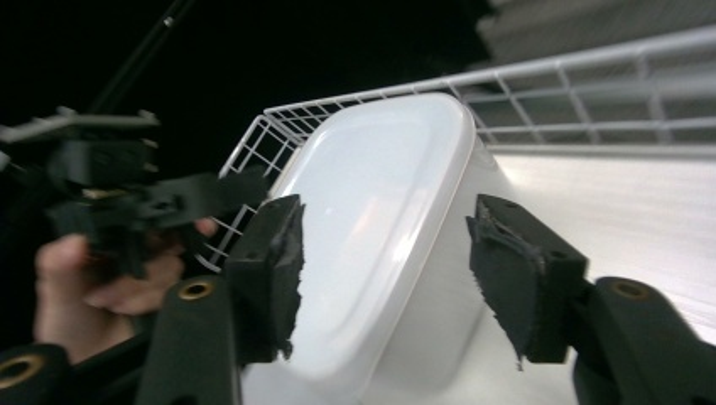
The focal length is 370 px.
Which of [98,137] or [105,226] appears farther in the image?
[98,137]

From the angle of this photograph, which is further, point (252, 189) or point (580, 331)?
point (252, 189)

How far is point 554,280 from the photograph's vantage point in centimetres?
7.3

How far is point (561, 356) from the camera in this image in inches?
3.10

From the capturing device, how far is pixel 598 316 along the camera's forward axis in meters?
0.07

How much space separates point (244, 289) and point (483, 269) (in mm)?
65

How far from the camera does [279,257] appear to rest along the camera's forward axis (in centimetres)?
8.4

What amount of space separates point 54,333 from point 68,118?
14.2 centimetres

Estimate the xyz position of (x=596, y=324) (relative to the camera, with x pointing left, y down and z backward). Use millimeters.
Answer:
(-44, 22, -67)

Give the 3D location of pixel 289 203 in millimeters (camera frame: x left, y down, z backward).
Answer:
(22, 0, -120)

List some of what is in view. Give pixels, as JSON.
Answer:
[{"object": "container", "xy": [380, 184]}]

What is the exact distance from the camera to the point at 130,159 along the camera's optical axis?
0.26 meters

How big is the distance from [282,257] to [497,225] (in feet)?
0.17

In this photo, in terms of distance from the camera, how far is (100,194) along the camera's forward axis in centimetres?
24.1

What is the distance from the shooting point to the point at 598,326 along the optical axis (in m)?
0.07

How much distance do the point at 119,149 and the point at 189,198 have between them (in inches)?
2.89

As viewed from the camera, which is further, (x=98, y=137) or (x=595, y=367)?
(x=98, y=137)

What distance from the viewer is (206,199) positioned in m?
0.23
